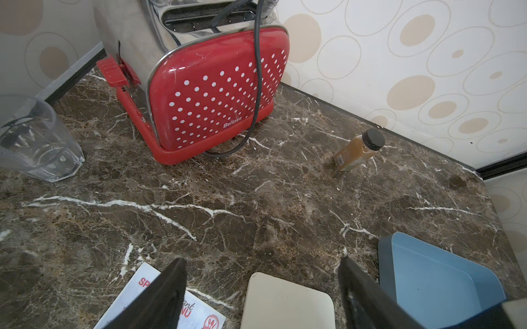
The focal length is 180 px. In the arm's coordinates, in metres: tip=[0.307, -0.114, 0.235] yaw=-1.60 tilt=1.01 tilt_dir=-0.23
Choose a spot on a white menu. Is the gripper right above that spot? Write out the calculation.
White menu: pixel (198, 317)
Where the gripper would land: (216, 272)
Offset right in the picture: about -0.018 m
Offset up in the picture: about -0.051 m
Picture right, in the arm's axes = (cos(yaw), sin(yaw)) = (cos(-1.60), sin(-1.60)) = (-0.029, -1.000)
Picture up, in the arm's axes = (-sin(yaw), cos(yaw)) = (1.000, -0.029)
Move = offset right * picture right + offset up * picture up = -0.018 * (-0.029, -1.000) + (-0.051) * (1.000, -0.029) = (-0.050, 0.019) m
Target = tip + move = (0.307, -0.114) + (-0.050, 0.019) = (0.257, -0.095) m
Distance to move = sqrt((-0.050)^2 + 0.019^2) = 0.053 m
Lined up (within 0.02 m)? 0.053 >= 0.02, so no
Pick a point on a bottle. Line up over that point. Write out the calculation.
Bottle: pixel (363, 146)
Where the gripper would land: (216, 272)
Offset right in the picture: about 0.256 m
Offset up in the picture: about 0.209 m
Picture right, in the arm's axes = (cos(yaw), sin(yaw)) = (cos(-1.60), sin(-1.60)) = (-0.029, -1.000)
Picture up, in the arm's axes = (-sin(yaw), cos(yaw)) = (1.000, -0.029)
Move = offset right * picture right + offset up * picture up = 0.256 * (-0.029, -1.000) + 0.209 * (1.000, -0.029) = (0.202, -0.262) m
Target = tip + move = (0.307, -0.114) + (0.202, -0.262) = (0.509, -0.376) m
Distance to move = sqrt(0.202^2 + (-0.262)^2) = 0.331 m
Lined up already (within 0.02 m)? 0.331 >= 0.02, so no
